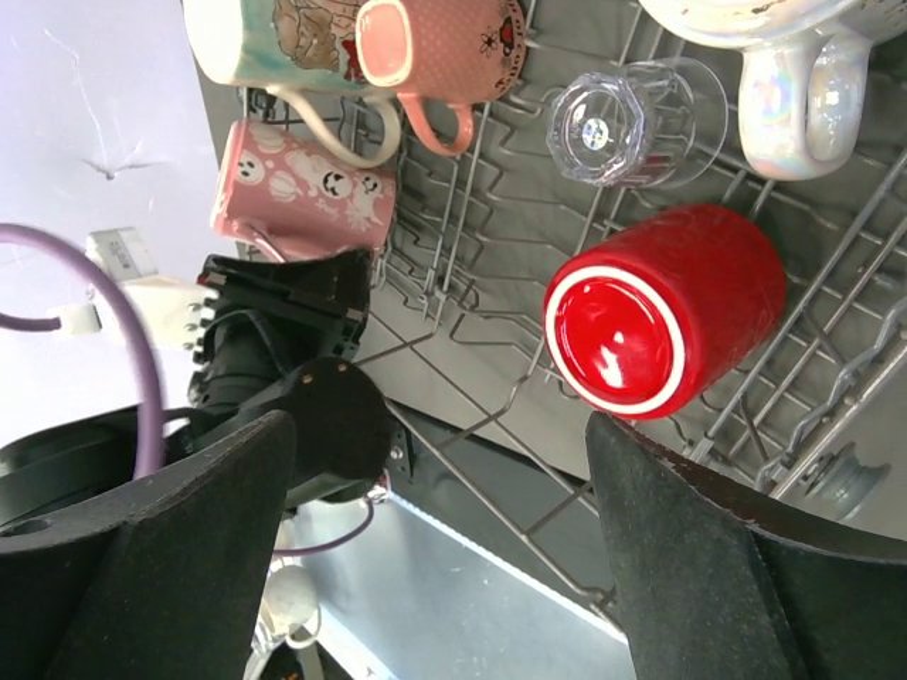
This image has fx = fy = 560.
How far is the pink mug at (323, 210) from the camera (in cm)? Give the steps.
Physical size ≈ 11.8 cm
Edge pixels: (219, 173), (386, 233)
Size in pixels = sqrt((386 - 219)^2 + (233 - 173)^2) = 177 px
Distance = focal length * physical size / size in pixels = 560 * 11.8 / 177 = 37.3 cm
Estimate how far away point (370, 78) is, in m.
0.31
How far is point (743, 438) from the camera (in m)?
0.32
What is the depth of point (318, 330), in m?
0.32
